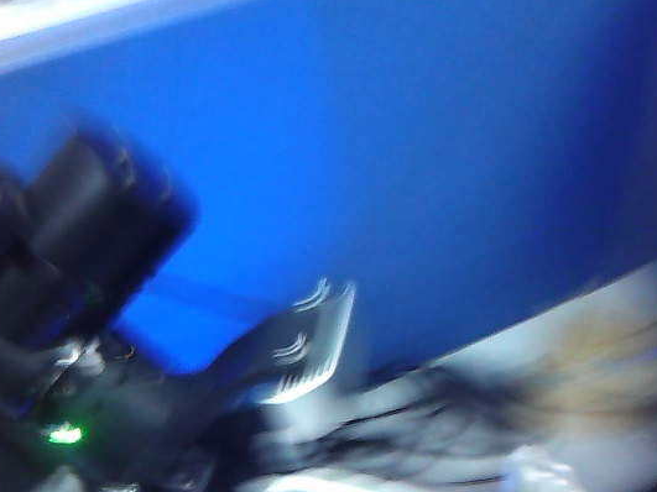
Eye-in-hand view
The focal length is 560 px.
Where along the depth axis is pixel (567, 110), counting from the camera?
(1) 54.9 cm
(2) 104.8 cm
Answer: 1
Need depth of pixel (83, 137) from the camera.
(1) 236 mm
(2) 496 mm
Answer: 1
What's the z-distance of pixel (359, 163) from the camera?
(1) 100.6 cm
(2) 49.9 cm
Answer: 2
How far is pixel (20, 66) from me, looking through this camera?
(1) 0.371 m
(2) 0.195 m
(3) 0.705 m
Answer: 1
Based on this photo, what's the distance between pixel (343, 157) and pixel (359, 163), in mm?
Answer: 18 mm
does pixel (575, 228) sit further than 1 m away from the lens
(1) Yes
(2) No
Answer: 2
